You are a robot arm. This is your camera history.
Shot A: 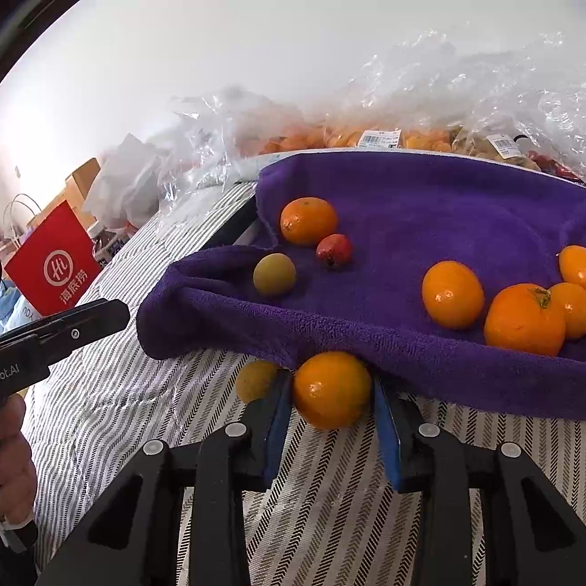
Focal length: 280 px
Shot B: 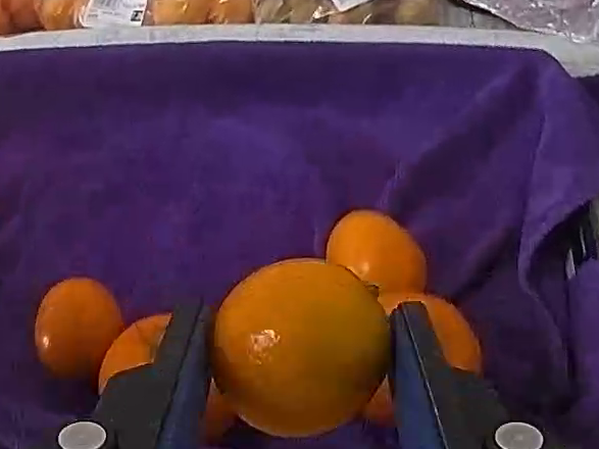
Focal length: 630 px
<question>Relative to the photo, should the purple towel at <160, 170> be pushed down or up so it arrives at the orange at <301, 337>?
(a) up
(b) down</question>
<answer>b</answer>
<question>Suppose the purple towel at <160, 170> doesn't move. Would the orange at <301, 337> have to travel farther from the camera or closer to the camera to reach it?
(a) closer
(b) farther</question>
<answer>b</answer>
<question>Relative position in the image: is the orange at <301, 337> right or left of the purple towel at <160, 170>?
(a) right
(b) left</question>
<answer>a</answer>
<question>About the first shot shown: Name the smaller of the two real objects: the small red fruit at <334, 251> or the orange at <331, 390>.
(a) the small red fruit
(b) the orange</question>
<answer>a</answer>
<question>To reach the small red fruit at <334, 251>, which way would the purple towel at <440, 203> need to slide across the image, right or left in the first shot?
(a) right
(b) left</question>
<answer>b</answer>
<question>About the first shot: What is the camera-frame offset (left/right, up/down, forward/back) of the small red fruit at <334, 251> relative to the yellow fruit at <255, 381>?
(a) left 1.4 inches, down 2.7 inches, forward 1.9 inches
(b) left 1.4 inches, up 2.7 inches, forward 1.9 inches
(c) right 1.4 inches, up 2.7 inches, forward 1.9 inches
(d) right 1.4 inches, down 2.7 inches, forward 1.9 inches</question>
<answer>c</answer>
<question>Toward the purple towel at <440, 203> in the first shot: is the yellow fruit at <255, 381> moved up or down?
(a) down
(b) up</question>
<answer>b</answer>
